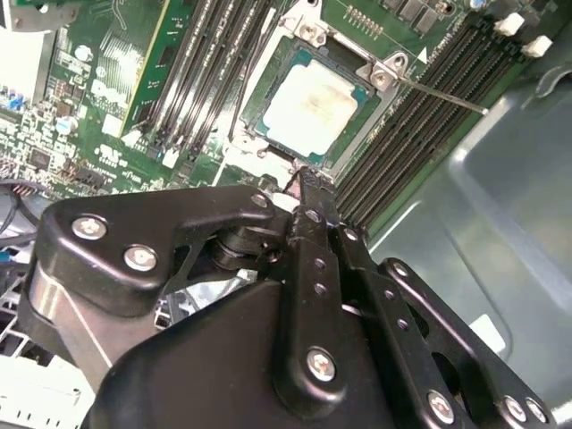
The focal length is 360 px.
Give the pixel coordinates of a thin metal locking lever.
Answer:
(441, 95)

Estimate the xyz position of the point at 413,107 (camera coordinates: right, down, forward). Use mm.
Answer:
(74, -61, 203)

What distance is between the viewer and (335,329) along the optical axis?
0.072m

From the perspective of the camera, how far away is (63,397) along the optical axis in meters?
0.229

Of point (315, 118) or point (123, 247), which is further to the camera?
point (315, 118)

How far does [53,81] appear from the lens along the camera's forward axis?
0.197 meters

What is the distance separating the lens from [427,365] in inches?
2.97

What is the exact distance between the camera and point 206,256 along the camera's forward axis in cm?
10.8

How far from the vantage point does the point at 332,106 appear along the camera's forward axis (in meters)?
0.197

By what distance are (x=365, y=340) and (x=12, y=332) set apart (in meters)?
0.246

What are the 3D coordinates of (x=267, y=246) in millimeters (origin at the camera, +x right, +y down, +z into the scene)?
(-5, 10, 112)

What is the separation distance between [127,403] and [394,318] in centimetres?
6.1

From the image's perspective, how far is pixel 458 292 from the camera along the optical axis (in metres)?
0.173

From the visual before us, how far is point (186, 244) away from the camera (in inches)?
3.56

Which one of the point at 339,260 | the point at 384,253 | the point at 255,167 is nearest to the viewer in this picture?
the point at 339,260

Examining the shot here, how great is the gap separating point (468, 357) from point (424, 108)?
15.1 centimetres

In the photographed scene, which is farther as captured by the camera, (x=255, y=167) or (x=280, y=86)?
(x=255, y=167)

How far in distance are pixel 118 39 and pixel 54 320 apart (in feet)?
0.546
